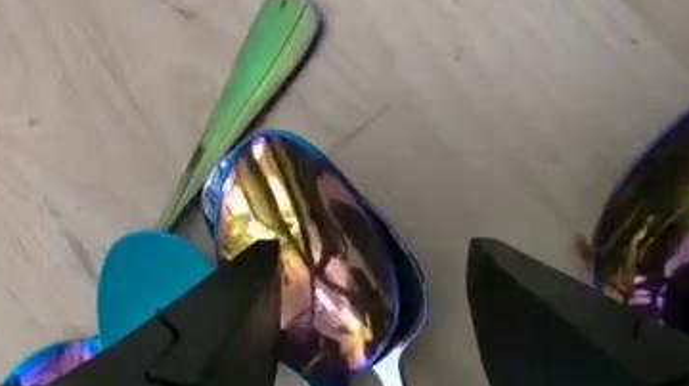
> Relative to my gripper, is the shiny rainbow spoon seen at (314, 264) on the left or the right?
left
